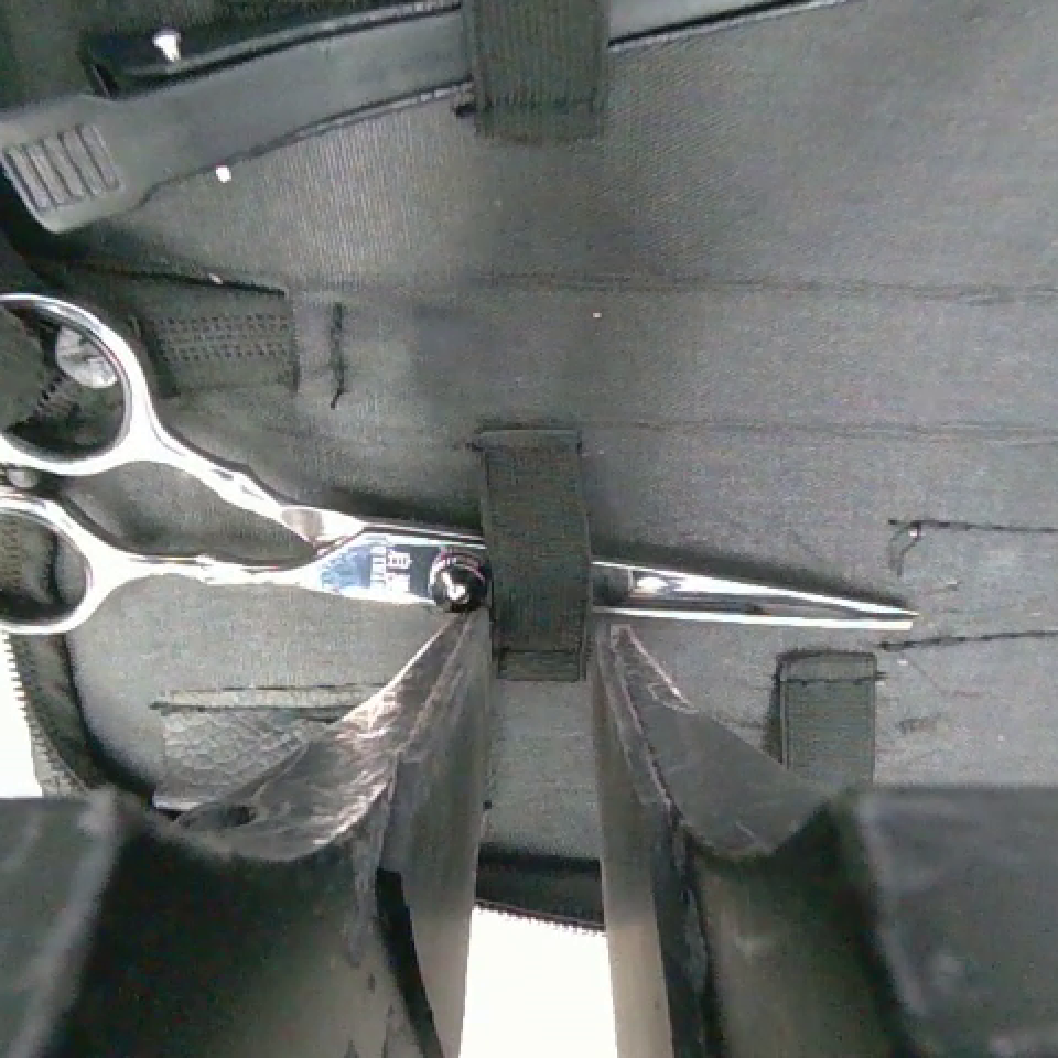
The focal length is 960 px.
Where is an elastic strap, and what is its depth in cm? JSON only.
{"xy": [536, 549], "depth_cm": 14.7}
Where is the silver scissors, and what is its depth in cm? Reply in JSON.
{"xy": [371, 567], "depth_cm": 15.0}
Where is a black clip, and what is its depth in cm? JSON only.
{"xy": [203, 109], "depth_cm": 11.6}
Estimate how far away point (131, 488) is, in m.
0.149
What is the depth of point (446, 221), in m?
0.134
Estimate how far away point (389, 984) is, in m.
0.073
